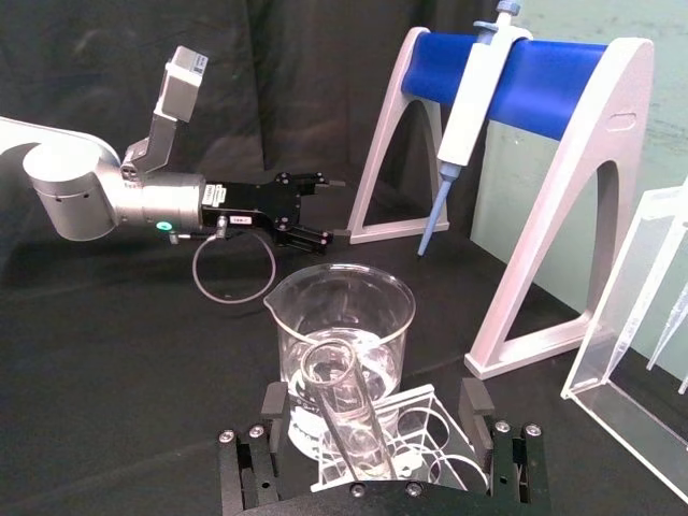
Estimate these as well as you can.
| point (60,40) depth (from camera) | 64 centimetres. |
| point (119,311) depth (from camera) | 44 centimetres. |
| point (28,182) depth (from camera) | 41 centimetres. |
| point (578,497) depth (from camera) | 29 centimetres. |
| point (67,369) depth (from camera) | 37 centimetres. |
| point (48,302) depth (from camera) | 45 centimetres. |
